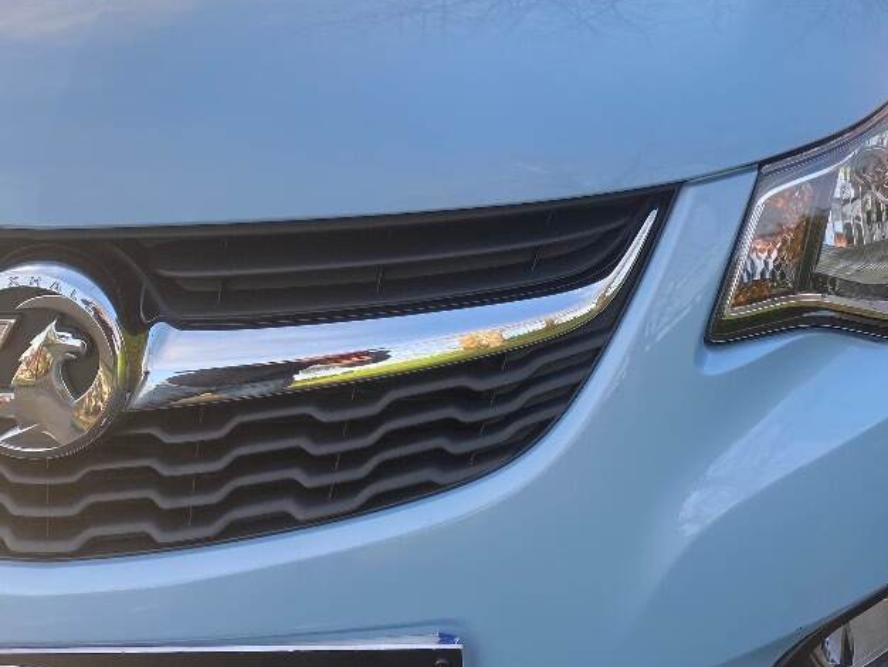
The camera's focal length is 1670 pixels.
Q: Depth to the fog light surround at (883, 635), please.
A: roughly 1305 mm
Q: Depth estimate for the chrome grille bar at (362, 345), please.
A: roughly 1150 mm
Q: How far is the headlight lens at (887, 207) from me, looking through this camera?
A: roughly 1289 mm
